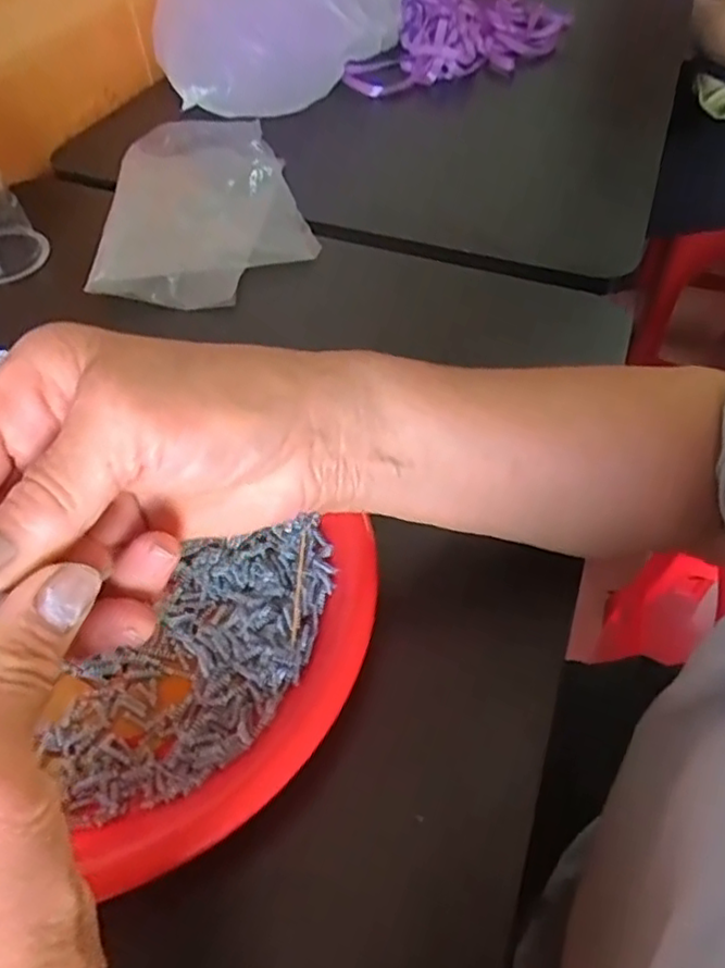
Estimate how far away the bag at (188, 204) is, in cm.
52.5
